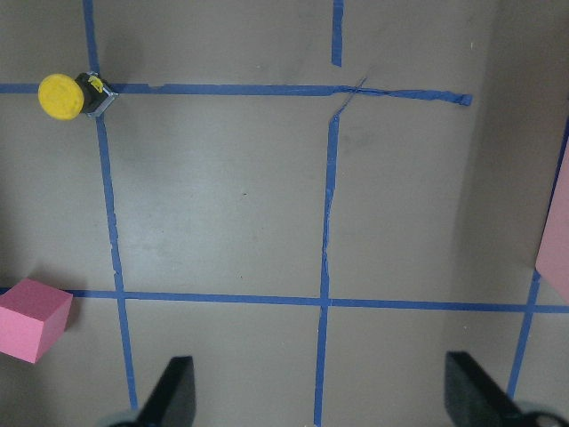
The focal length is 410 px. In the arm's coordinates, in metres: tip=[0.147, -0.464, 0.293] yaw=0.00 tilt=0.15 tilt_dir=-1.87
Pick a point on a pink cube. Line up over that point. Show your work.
Pink cube: pixel (34, 309)
Where the gripper would land: (311, 202)
Offset right in the image ≈ -0.306 m
Offset up in the image ≈ -0.110 m
Image right, in the arm's axes = (cos(yaw), sin(yaw)) = (cos(0.00), sin(0.00)) = (1.000, 0.000)
Image up, in the arm's axes = (-sin(yaw), cos(yaw)) = (0.000, 1.000)
Move = offset right × image right + offset up × image up = -0.306 × (1.000, 0.000) + (-0.110) × (0.000, 1.000) = (-0.306, -0.110) m
New position = tip + move = (0.147, -0.464) + (-0.306, -0.110) = (-0.159, -0.574) m
Distance to move = √((-0.306)² + (-0.110)²) = 0.325 m
Lined up before the move (within 0.02 m)? 0.325 ≥ 0.02, so no
